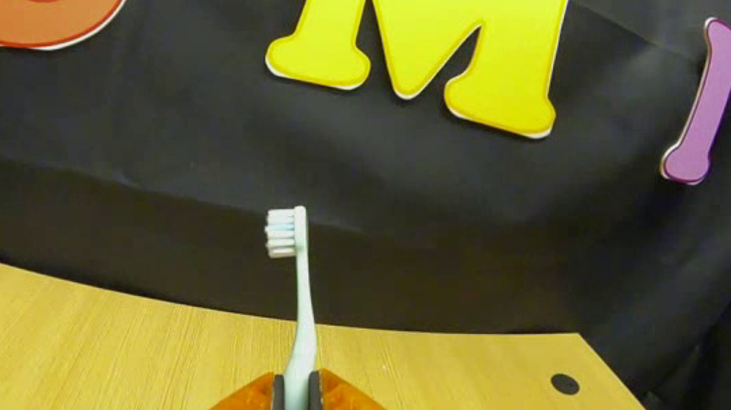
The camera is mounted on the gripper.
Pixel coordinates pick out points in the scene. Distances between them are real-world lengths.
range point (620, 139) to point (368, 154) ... 352 millimeters.
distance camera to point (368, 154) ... 469 millimeters.
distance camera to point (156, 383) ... 361 millimeters.
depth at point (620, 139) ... 515 millimeters.
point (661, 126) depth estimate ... 521 millimeters.
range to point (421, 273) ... 543 millimeters.
